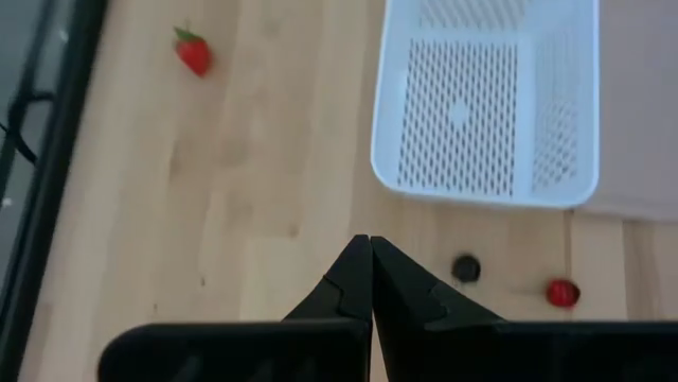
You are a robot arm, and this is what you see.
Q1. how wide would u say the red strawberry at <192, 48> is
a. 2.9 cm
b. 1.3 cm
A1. a

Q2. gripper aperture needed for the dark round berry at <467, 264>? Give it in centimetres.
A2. 2.2 cm

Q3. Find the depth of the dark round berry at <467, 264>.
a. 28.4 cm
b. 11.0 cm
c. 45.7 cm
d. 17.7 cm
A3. a

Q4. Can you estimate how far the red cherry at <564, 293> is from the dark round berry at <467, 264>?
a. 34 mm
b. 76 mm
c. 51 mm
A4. b

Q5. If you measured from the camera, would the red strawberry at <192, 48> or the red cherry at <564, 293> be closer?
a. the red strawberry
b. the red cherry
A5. b

